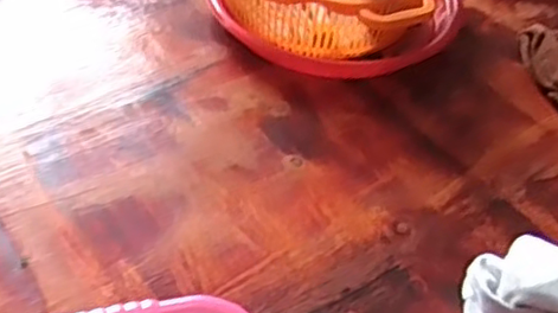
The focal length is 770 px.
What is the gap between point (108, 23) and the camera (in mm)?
721

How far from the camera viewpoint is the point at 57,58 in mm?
685

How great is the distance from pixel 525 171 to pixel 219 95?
9.99 inches

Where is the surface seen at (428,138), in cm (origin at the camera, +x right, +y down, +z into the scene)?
(12.1, -1.5, 64.7)

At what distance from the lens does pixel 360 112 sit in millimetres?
663

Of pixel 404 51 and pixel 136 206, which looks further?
pixel 404 51

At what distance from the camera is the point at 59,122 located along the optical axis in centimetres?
62.3

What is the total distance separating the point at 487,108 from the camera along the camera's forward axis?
682mm

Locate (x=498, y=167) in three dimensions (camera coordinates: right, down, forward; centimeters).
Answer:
(17.1, 0.9, 62.7)

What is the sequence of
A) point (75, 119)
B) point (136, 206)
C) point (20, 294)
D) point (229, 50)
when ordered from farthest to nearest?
point (229, 50) → point (75, 119) → point (136, 206) → point (20, 294)

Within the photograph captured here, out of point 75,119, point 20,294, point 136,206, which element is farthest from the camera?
point 75,119

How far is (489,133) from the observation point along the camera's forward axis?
2.157 feet

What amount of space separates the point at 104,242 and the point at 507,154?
32.6cm

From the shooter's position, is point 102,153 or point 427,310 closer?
point 427,310

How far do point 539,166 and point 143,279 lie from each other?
0.325 meters

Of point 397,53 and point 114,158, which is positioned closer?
point 114,158

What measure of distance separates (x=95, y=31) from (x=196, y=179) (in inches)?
8.22

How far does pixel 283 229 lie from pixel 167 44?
23.1 centimetres

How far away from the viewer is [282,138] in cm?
63.6

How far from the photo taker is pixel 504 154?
63.7 cm

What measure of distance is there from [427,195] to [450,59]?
0.164 m

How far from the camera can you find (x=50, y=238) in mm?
539

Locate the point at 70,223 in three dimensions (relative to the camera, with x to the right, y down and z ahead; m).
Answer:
(-0.151, 0.049, 0.550)
